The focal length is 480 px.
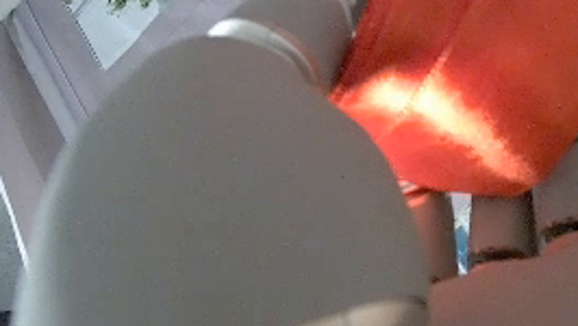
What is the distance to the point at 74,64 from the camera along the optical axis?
0.799 m

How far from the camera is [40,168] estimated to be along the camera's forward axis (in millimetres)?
772

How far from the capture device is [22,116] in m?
0.824

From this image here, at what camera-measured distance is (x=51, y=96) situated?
81.3cm

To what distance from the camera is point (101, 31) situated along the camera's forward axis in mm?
786
